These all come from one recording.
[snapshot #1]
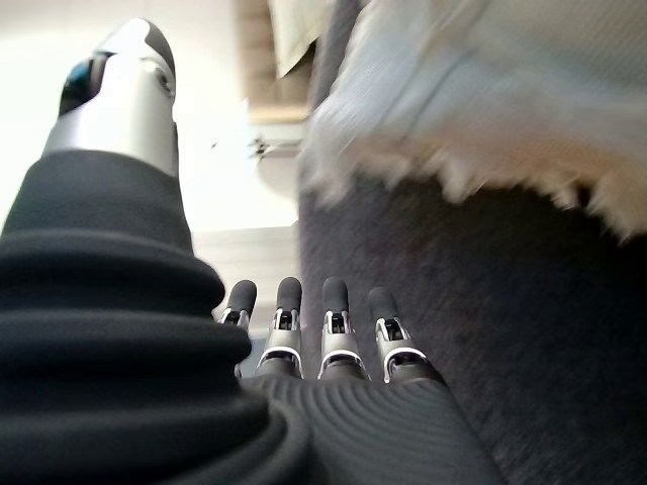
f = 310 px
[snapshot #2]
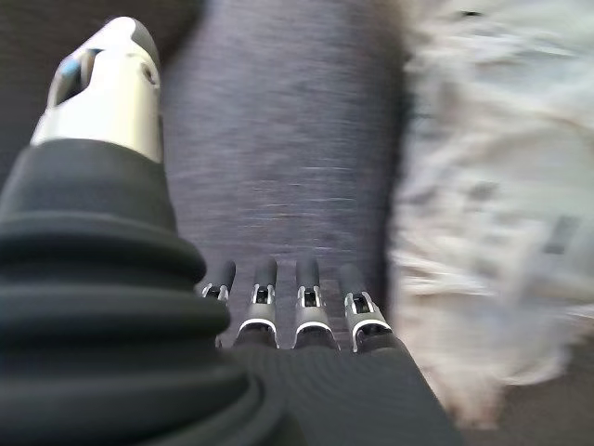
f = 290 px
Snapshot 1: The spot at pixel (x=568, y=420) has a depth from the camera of eleven inches.
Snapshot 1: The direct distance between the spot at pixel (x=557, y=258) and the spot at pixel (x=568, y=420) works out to six inches.
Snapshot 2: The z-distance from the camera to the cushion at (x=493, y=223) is seven inches.
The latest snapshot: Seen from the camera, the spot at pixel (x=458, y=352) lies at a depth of seven inches.
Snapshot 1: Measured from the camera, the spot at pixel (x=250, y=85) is sixty-seven inches away.
